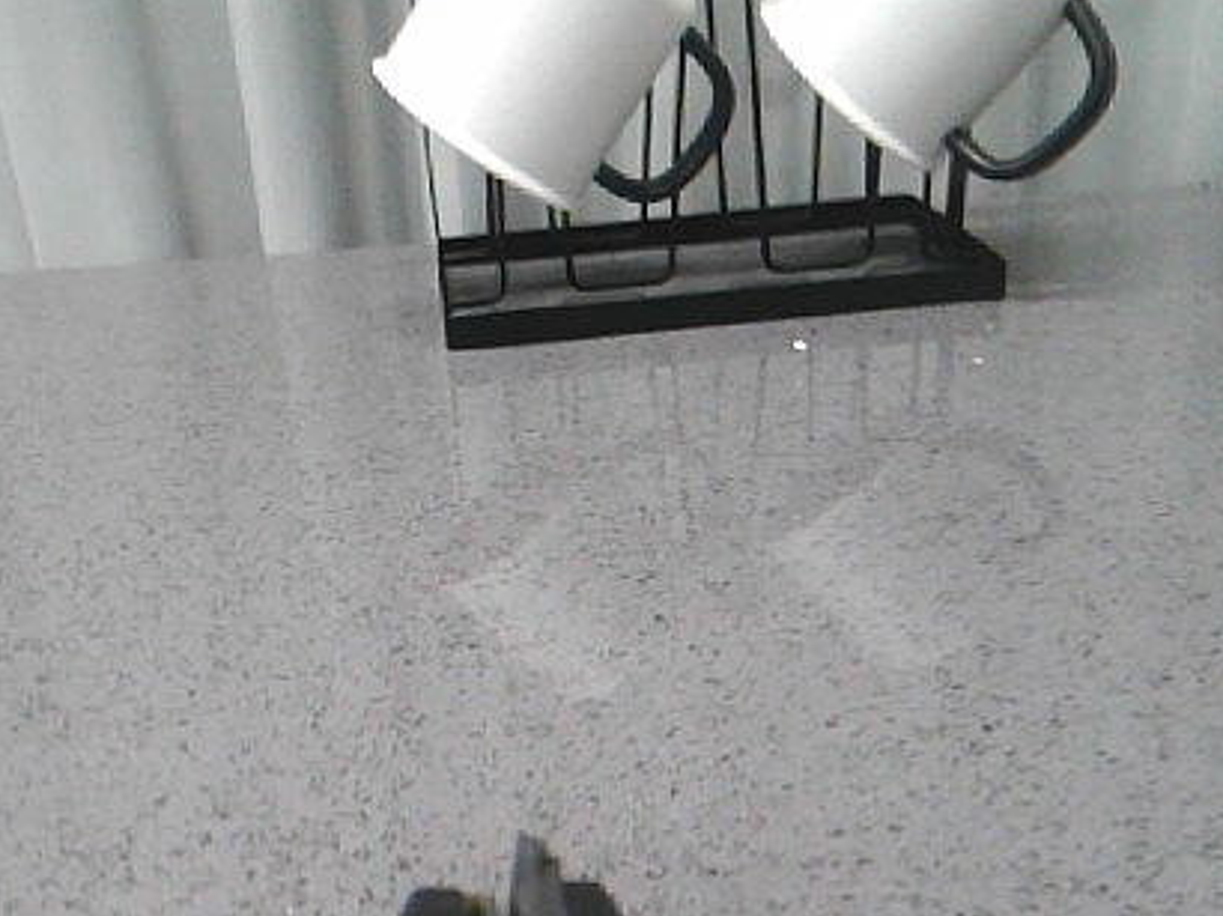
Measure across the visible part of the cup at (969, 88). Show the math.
True span ≈ 10.2 cm
Endpoints: (815, 88), (1114, 88)
Span in the image = 1114 - 815 = 299 px
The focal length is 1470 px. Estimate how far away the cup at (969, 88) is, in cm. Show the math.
Distance = focal length * true span / span in the image = 1470 * 10.2 / 299 = 50.1 cm
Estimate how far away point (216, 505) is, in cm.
46.2
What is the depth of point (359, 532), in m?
0.436
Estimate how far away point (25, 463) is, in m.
0.508
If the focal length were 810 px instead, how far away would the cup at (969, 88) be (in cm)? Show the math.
Distance = focal length * true span / span in the image = 810 * 10.2 / 299 = 27.6 cm
